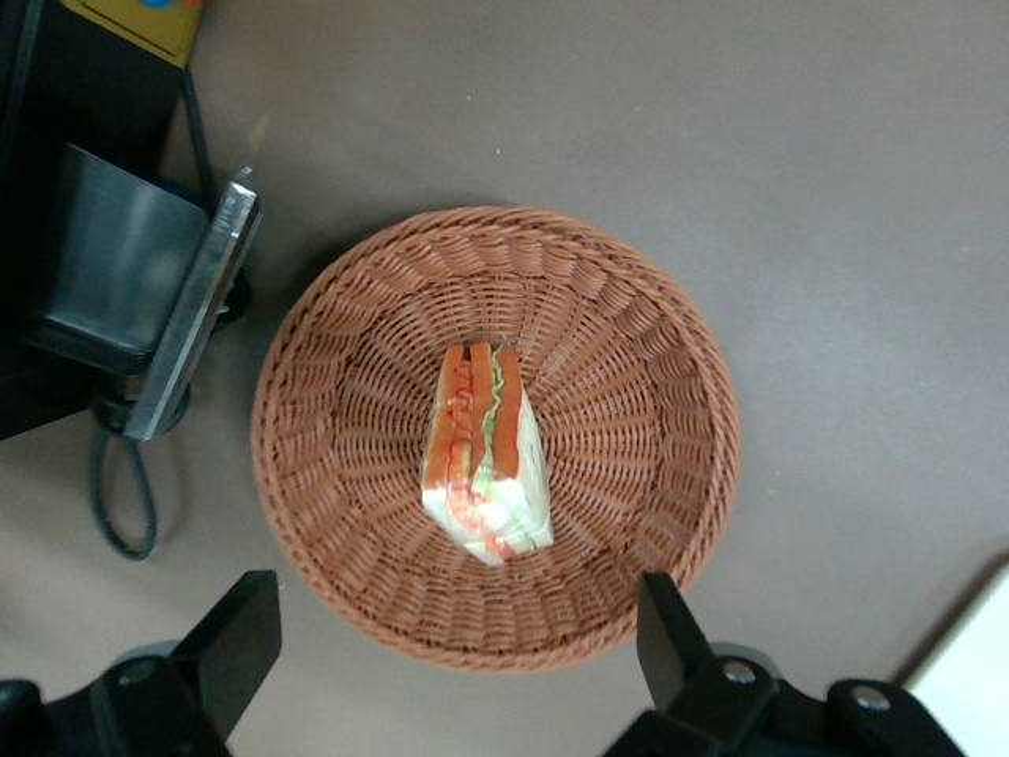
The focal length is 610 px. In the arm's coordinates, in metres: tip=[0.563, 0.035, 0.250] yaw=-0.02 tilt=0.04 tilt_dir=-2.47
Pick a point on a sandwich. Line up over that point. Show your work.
Sandwich: pixel (487, 454)
Where the gripper would land: (492, 434)
Offset right in the image ≈ -0.002 m
Offset up in the image ≈ -0.007 m
Image right, in the arm's axes = (cos(yaw), sin(yaw)) = (cos(-0.02), sin(-0.02)) = (1.000, -0.020)
Image up, in the arm's axes = (-sin(yaw), cos(yaw)) = (0.020, 1.000)
Move = offset right × image right + offset up × image up = -0.002 × (1.000, -0.020) + (-0.007) × (0.020, 1.000) = (-0.002, -0.007) m
New position = tip + move = (0.563, 0.035) + (-0.002, -0.007) = (0.561, 0.028) m
Length of the move = √((-0.002)² + (-0.007)²) = 0.007 m
Lined up to begin with (within 0.02 m)? 0.007 < 0.02, so yes
